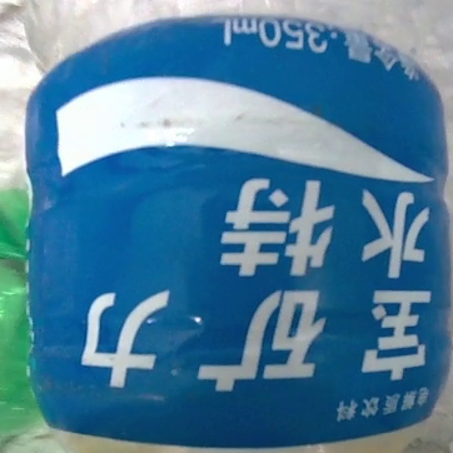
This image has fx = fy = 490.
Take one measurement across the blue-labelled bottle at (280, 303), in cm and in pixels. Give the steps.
True size ≈ 6.1 cm
Endpoints: (29, 306), (450, 302)
Apparent size = √((450 - 29)² + (306 - 302)²) = 421 px
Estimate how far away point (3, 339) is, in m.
0.099
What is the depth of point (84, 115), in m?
0.062
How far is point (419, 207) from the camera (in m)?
0.066
